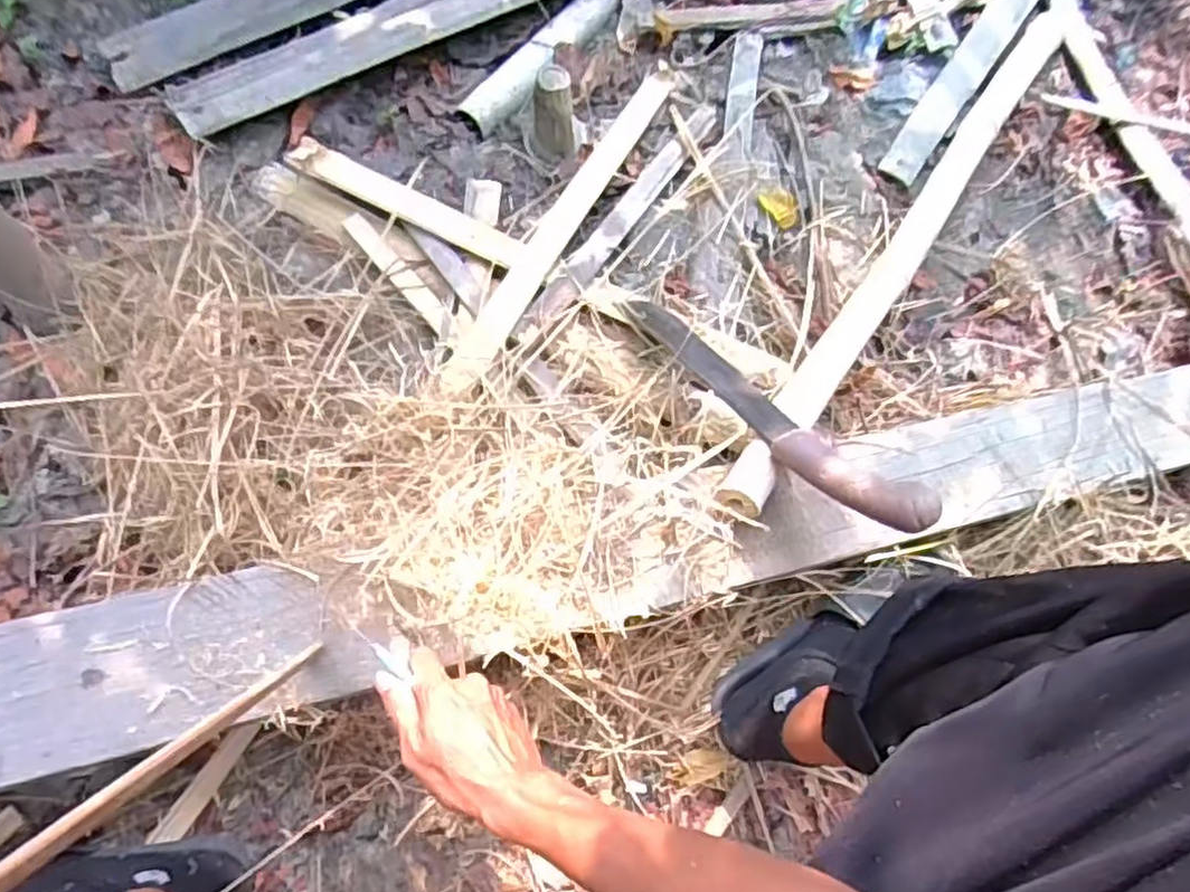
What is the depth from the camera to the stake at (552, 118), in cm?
85.6
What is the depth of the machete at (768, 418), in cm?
66.2
